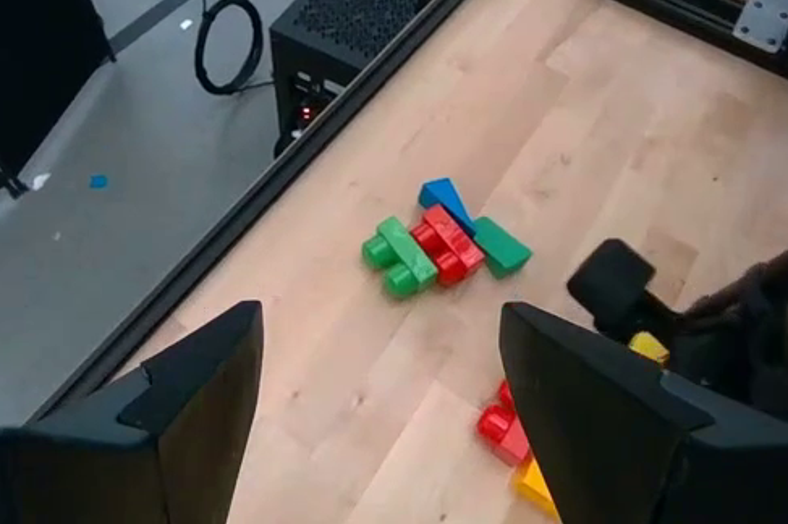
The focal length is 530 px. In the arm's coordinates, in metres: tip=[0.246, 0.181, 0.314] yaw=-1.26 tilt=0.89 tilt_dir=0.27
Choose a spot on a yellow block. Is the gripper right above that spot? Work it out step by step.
Yellow block: at (529, 484)
Where the gripper would land: (335, 489)
Gap right in the image ≈ 0.136 m
Gap up in the image ≈ 0.001 m
Image right, in the arm's axes = (cos(yaw), sin(yaw)) = (cos(-1.26), sin(-1.26)) = (0.306, -0.952)
Image up, in the arm's axes = (-sin(yaw), cos(yaw)) = (0.952, 0.306)
Move = gap right × image right + gap up × image up = 0.136 × (0.306, -0.952) + 0.001 × (0.952, 0.306) = (0.043, -0.129) m
Target = tip + move = (0.246, 0.181) + (0.043, -0.129) = (0.289, 0.052) m
Distance to move = √(0.043² + (-0.129)²) = 0.136 m
Lined up (within 0.02 m)? 0.136 ≥ 0.02, so no
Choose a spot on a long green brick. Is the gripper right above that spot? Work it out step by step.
Long green brick: at (507, 253)
Where the gripper would land: (335, 489)
Gap right in the image ≈ 0.148 m
Gap up in the image ≈ 0.185 m
Image right, in the arm's axes = (cos(yaw), sin(yaw)) = (cos(-1.26), sin(-1.26)) = (0.306, -0.952)
Image up, in the arm's axes = (-sin(yaw), cos(yaw)) = (0.952, 0.306)
Move = gap right × image right + gap up × image up = 0.148 × (0.306, -0.952) + 0.185 × (0.952, 0.306) = (0.221, -0.084) m
Target = tip + move = (0.246, 0.181) + (0.221, -0.084) = (0.467, 0.097) m
Distance to move = √(0.221² + (-0.084)²) = 0.236 m
Lined up (within 0.02 m)? 0.236 ≥ 0.02, so no
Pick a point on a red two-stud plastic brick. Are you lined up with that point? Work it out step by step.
Red two-stud plastic brick: at (439, 235)
Where the gripper would land: (335, 489)
Gap right in the image ≈ 0.086 m
Gap up in the image ≈ 0.193 m
Image right, in the arm's axes = (cos(yaw), sin(yaw)) = (cos(-1.26), sin(-1.26)) = (0.306, -0.952)
Image up, in the arm's axes = (-sin(yaw), cos(yaw)) = (0.952, 0.306)
Move = gap right × image right + gap up × image up = 0.086 × (0.306, -0.952) + 0.193 × (0.952, 0.306) = (0.210, -0.023) m
Target = tip + move = (0.246, 0.181) + (0.210, -0.023) = (0.456, 0.158) m
Distance to move = √(0.210² + (-0.023)²) = 0.211 m
Lined up (within 0.02 m)? 0.211 ≥ 0.02, so no
